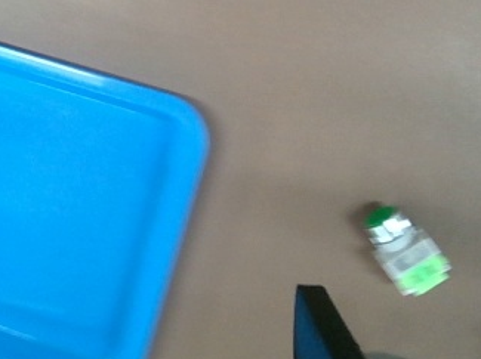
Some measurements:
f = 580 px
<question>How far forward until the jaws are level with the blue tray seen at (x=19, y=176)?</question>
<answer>310 mm.</answer>
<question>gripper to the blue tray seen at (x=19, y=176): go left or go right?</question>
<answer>Left.</answer>
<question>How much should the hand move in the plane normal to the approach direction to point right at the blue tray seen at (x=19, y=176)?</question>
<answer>Left: 108 mm; down: 28 mm.</answer>
